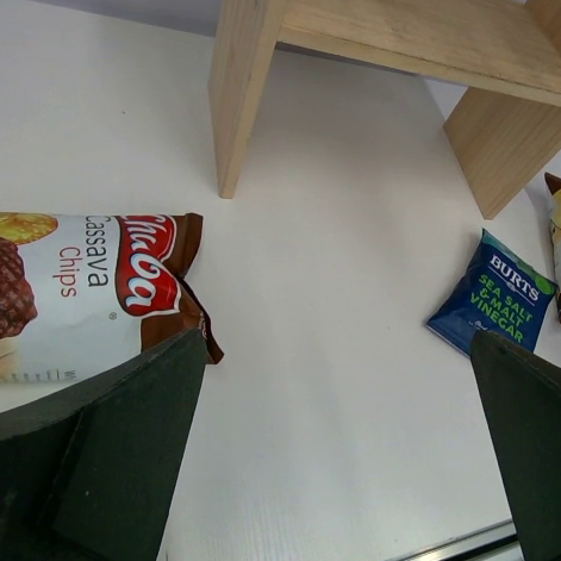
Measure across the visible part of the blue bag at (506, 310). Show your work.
Physical size ~ 11.6 cm
Endpoints: (460, 282), (539, 331)
Size in the image = sqrt((539 - 460)**2 + (331 - 282)**2) = 93 px
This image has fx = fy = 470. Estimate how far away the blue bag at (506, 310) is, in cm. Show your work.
Distance from the camera = focal length * physical size / size in the image = 470 * 11.6 / 93 = 58.6 cm
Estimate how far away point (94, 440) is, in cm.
8.3
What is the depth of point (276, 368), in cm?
44.4
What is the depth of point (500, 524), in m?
0.445
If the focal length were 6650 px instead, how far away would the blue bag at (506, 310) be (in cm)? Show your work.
Distance from the camera = focal length * physical size / size in the image = 6650 * 11.6 / 93 = 829.5 cm
